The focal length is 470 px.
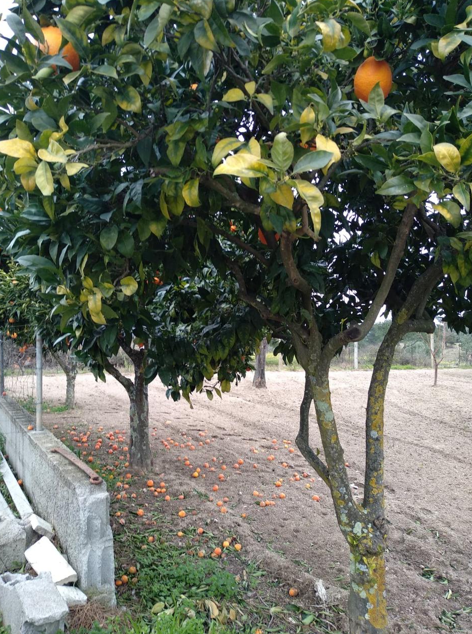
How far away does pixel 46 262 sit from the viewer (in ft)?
5.55

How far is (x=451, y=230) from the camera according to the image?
2474 mm

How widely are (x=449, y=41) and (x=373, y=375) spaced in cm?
160

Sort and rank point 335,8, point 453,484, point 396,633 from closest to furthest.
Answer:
point 335,8
point 396,633
point 453,484

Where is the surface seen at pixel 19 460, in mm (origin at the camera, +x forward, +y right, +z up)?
(5142, -2360, -1562)

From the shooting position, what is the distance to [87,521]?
2874 millimetres

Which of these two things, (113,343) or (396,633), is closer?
(113,343)

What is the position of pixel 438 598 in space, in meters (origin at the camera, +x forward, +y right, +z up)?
(3.37, 1.45, -2.01)

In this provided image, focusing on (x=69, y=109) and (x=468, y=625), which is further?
(x=468, y=625)

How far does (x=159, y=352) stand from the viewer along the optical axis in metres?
3.02

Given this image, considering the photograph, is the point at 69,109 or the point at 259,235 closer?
the point at 69,109

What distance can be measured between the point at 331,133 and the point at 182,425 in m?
7.54

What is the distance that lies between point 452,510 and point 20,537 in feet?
14.4

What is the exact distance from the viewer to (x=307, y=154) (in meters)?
1.22

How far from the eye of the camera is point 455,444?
808cm

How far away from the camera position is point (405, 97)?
215cm

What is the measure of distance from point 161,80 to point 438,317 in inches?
97.9

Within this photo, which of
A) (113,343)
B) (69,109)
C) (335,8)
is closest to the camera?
(335,8)

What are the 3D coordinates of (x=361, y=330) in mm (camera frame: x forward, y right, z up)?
(2284, 608, -66)

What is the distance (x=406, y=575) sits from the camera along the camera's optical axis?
11.9 feet

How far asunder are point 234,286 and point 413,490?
4.16 metres

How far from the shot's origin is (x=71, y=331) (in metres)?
2.45

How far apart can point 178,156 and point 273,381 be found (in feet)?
46.2
